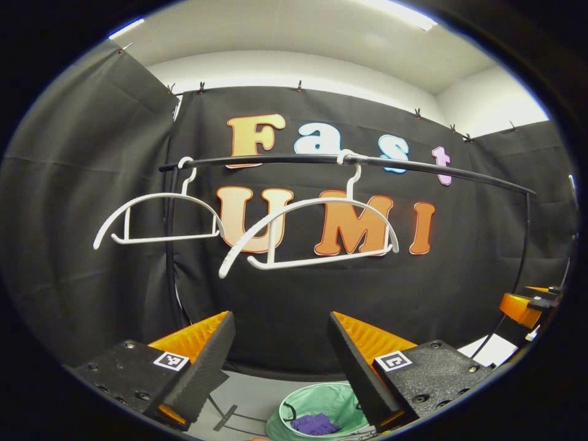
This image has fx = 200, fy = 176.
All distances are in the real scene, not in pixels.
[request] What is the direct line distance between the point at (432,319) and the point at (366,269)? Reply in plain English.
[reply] The distance from the point at (432,319) to the point at (366,269) is 627 mm.
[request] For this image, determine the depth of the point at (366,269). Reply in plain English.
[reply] The z-distance from the camera to the point at (366,269) is 693 mm.
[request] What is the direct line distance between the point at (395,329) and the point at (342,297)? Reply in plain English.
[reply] In the real scene, the point at (395,329) and the point at (342,297) are separated by 385 mm, point to point.
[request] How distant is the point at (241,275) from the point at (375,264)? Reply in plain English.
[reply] The point at (241,275) lies at a distance from the point at (375,264) of about 505 mm.
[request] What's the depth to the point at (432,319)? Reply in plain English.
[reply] The distance from the camera to the point at (432,319) is 739 mm.
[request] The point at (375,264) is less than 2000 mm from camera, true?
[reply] Yep.
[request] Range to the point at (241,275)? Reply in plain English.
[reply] In camera coordinates, the point at (241,275) has a depth of 651 mm.
